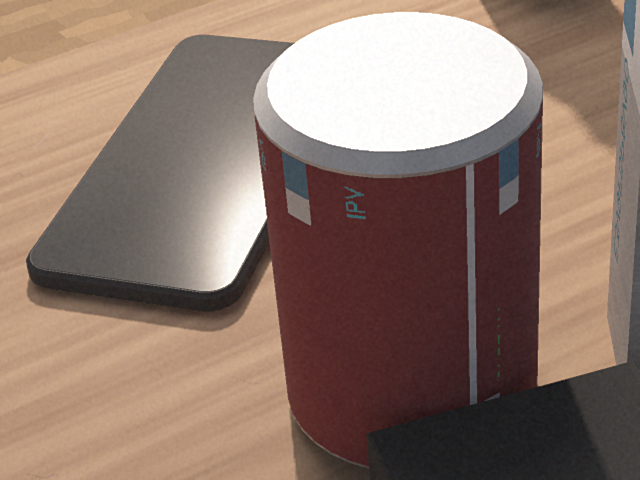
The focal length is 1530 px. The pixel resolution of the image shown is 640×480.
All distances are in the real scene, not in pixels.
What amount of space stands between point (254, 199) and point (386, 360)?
5.48 inches

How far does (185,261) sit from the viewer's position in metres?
0.50

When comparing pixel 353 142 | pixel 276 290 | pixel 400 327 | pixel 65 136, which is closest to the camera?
pixel 353 142

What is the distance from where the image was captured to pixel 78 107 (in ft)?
1.96

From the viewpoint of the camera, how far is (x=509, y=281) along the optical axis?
1.304 ft

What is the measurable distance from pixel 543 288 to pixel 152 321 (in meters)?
0.13

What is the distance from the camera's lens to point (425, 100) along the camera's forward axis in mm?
380

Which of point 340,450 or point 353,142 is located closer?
point 353,142

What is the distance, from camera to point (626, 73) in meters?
0.41

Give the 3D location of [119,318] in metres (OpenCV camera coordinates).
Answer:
(-0.065, 0.025, 0.494)

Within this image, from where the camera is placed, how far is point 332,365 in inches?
16.14

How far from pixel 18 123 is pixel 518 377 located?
0.25 metres

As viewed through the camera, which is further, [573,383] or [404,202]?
[573,383]

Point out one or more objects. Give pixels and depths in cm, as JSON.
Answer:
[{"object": "can", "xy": [401, 221], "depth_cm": 37.2}]

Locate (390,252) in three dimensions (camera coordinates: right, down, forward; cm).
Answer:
(1.7, 0.3, 37.8)

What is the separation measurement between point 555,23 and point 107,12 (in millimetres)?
1802

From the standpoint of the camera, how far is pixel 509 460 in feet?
1.29

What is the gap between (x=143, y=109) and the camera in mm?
576
